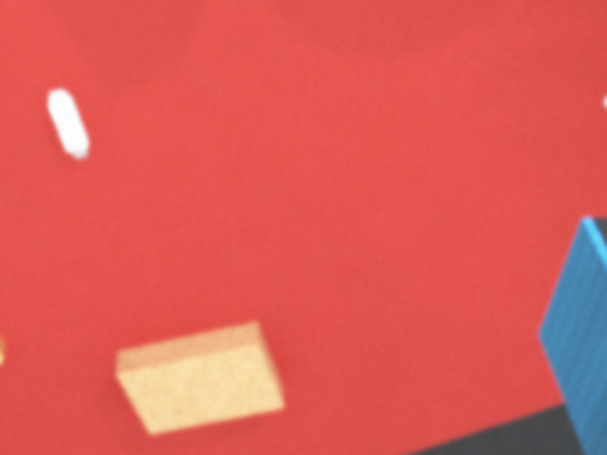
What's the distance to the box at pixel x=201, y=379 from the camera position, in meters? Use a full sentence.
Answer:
Measured from the camera, the box at pixel x=201, y=379 is 0.620 m away.
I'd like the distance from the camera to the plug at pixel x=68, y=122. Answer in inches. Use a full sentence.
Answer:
The plug at pixel x=68, y=122 lies at roughly 19.1 in from the camera.
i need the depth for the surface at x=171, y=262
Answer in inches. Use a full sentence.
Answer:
The distance between the lens and the surface at x=171, y=262 is 22.6 in.
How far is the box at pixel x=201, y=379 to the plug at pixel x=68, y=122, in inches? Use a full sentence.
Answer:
The box at pixel x=201, y=379 and the plug at pixel x=68, y=122 sit about 8.6 in from each other.
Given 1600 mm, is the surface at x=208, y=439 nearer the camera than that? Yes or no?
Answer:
yes
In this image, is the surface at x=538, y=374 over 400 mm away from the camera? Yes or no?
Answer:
yes
